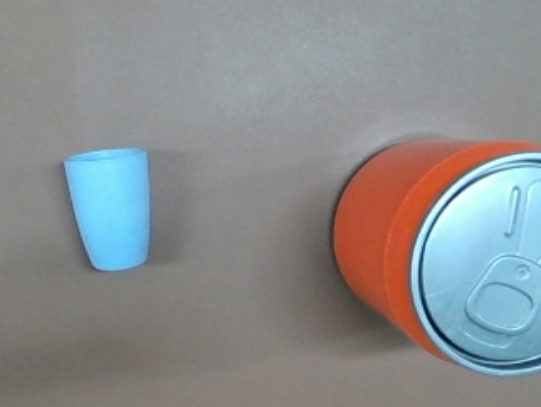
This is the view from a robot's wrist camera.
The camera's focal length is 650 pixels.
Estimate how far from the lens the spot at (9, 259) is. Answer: ~63.6 cm
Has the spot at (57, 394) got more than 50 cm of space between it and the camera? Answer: yes
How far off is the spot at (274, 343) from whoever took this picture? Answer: ~68.3 cm
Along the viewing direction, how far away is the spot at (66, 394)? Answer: ~65.8 cm
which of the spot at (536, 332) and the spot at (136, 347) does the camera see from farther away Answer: the spot at (136, 347)
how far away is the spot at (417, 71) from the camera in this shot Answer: ~67.1 cm
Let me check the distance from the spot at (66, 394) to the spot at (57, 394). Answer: ~0.9 cm
